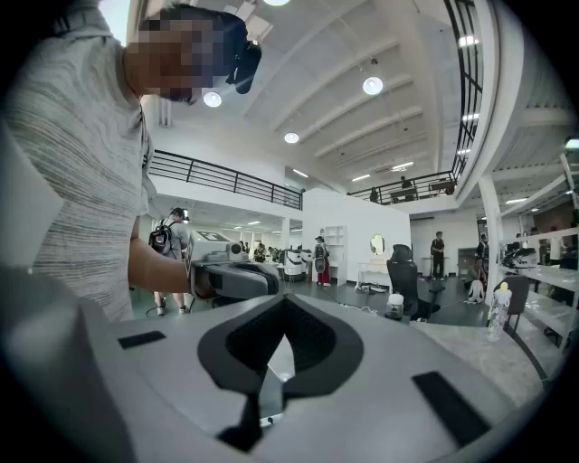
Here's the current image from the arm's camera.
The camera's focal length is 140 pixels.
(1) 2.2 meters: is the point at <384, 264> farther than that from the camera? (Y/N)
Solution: Y
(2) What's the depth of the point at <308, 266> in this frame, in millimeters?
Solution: That's 4796 millimeters.
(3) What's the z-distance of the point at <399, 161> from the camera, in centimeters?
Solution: The depth is 457.8 centimeters.
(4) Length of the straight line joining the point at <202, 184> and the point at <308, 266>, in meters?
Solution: About 4.459 meters, straight-line.
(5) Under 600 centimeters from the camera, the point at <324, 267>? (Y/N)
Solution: Y
